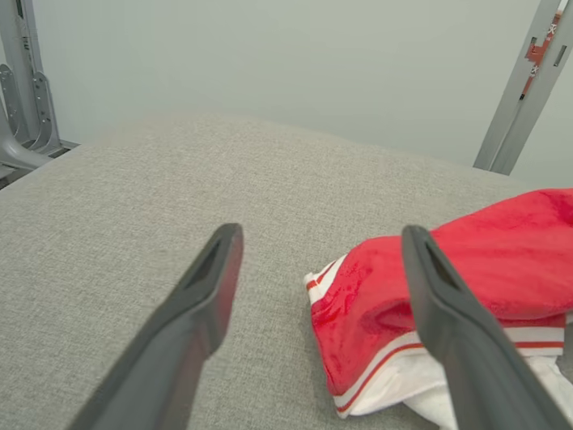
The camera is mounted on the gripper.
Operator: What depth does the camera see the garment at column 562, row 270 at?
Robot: 0.224 m.
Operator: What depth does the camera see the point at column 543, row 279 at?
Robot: 0.219 m.
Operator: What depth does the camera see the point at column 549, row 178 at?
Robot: 0.737 m.
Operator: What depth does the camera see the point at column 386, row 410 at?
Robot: 0.200 m.
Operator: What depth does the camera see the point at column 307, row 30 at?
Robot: 0.720 m.
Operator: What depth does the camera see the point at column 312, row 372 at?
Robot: 0.214 m.
